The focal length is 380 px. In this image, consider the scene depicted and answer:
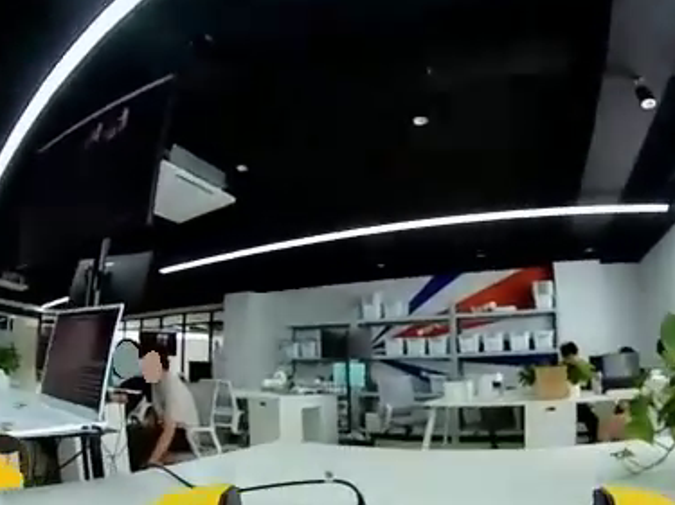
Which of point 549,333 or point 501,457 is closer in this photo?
point 501,457

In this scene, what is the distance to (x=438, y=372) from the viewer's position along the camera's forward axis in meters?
4.726

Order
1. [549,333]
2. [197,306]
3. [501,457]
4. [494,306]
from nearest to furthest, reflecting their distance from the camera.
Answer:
[501,457] < [549,333] < [494,306] < [197,306]

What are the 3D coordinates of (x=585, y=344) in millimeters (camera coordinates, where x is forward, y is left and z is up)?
(4059, -3200, -1115)

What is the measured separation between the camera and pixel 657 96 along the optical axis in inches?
70.83

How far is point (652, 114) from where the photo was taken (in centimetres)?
198.0

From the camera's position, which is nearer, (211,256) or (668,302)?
(668,302)

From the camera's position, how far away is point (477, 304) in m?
4.961

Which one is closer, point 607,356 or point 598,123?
point 598,123

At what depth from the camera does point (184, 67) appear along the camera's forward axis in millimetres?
2347

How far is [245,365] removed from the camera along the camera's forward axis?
5.586m

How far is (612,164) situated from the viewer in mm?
2696

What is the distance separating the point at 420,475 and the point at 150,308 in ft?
21.742

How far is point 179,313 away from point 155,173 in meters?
6.021

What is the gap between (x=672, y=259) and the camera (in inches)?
123.04

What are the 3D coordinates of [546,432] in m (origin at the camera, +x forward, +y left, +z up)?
(2.231, -1.497, -1.294)

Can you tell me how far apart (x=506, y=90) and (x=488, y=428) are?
10.573ft

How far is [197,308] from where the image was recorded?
20.119ft

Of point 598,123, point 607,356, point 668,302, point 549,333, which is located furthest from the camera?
point 549,333

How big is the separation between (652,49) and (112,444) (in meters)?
3.946

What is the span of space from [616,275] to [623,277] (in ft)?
0.375

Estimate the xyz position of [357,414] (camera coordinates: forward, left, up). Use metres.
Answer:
(4.183, -0.189, -1.892)

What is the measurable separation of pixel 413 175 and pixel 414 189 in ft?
0.919
